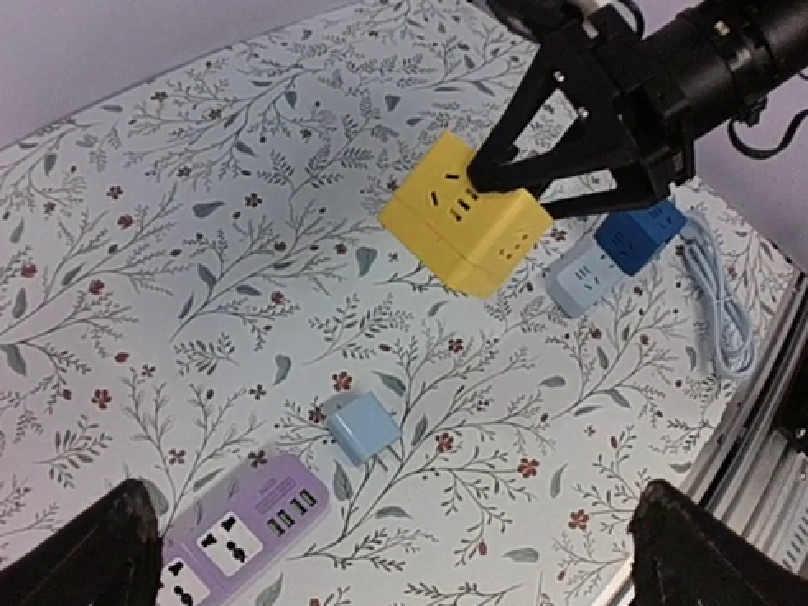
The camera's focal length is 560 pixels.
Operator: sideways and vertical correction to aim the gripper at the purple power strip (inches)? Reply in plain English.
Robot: Roughly 3.9 inches left and 9.3 inches down.
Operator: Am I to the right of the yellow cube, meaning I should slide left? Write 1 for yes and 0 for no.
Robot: 0
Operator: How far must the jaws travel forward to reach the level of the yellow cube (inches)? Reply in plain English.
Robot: That'd be 6.9 inches.
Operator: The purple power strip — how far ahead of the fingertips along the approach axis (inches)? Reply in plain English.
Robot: 6.2 inches.
